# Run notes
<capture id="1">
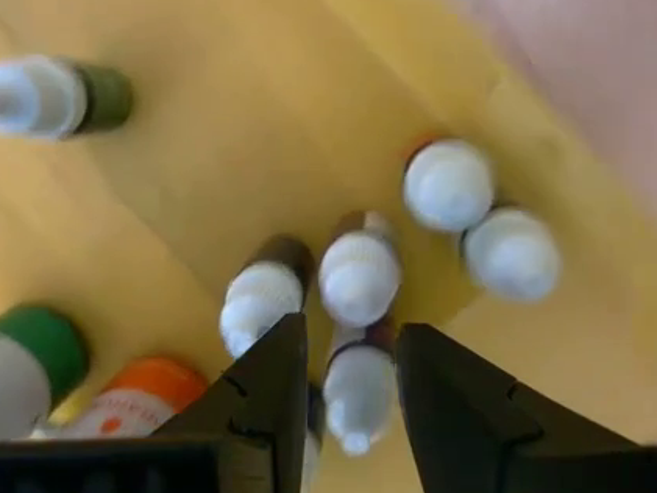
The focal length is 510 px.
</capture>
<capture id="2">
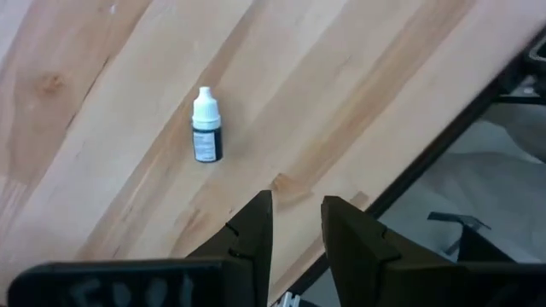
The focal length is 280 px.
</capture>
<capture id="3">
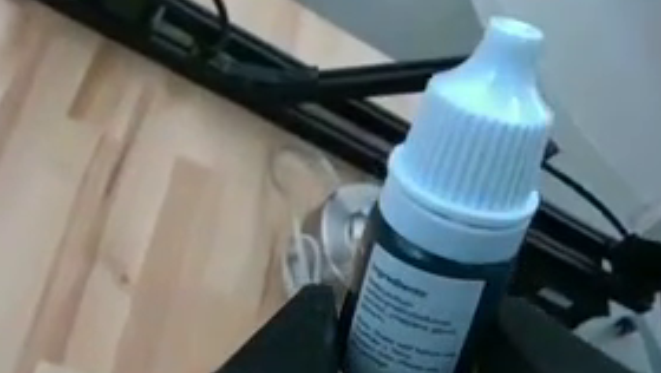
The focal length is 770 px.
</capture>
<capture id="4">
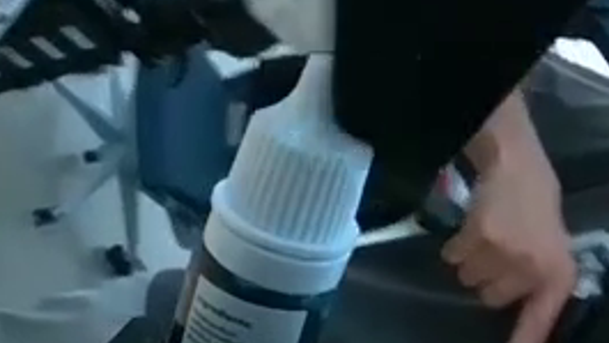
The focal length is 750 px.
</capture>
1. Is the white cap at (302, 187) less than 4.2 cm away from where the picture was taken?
No
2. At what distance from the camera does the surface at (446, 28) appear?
6.5 cm
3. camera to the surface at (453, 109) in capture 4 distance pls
7.0 cm
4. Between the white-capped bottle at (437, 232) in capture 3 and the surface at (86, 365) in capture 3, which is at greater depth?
The surface at (86, 365) in capture 3
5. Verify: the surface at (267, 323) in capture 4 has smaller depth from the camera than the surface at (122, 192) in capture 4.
Yes
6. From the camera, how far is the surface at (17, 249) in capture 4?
186.6 cm
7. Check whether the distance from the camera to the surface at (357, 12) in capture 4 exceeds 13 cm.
No
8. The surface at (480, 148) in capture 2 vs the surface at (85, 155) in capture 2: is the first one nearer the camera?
No
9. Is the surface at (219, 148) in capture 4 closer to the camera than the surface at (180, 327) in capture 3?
No
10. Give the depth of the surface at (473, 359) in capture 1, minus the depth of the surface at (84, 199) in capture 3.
-45.0 cm
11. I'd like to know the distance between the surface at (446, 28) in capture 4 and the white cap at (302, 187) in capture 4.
2.5 cm
